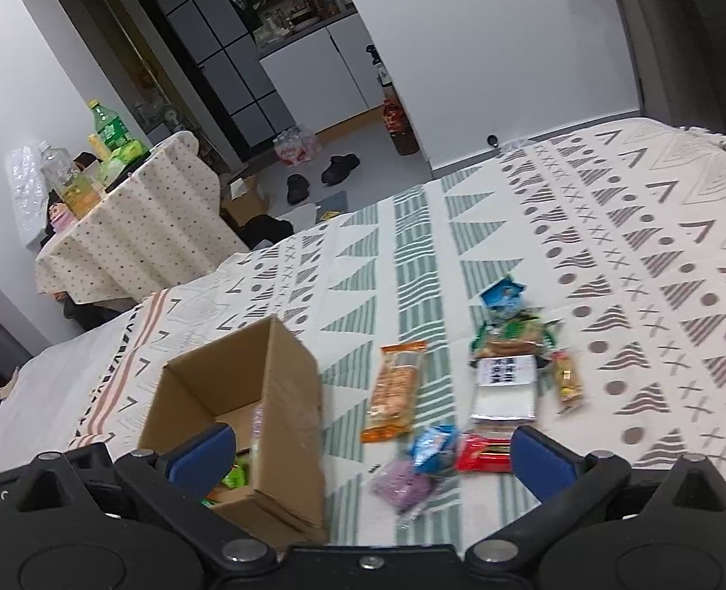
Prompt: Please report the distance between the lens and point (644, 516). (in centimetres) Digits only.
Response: 5

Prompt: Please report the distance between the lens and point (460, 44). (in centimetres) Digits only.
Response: 129

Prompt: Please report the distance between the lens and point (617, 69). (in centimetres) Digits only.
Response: 125

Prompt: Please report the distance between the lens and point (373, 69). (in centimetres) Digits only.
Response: 243

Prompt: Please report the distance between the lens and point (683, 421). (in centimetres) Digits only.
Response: 23

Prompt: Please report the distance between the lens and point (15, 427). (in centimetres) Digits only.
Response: 83

